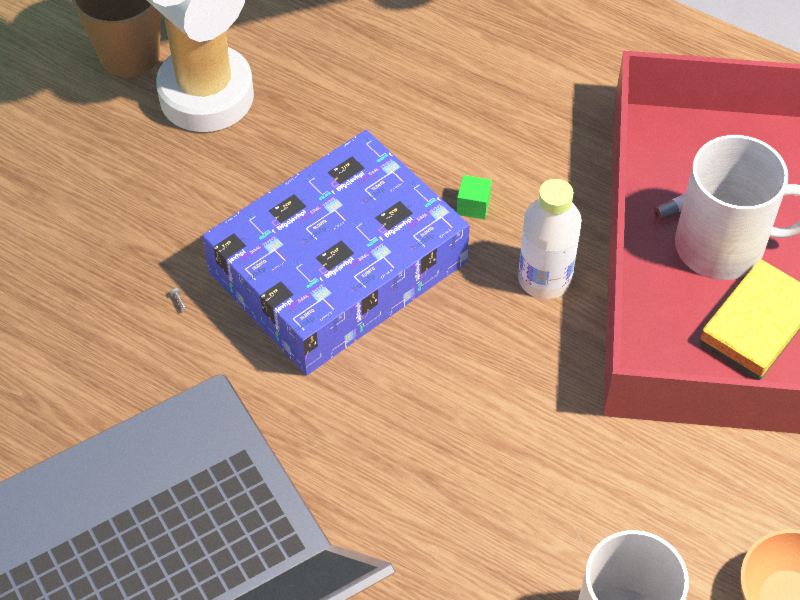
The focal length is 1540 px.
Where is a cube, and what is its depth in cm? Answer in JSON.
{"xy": [474, 197], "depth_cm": 149.9}
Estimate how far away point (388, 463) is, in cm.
137.0
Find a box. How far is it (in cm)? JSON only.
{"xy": [336, 250], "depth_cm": 142.3}
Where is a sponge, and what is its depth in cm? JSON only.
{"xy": [756, 320], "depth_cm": 142.1}
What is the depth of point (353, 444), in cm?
138.1
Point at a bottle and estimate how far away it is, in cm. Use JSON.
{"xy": [549, 241], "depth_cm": 139.1}
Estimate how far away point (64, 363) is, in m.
1.43
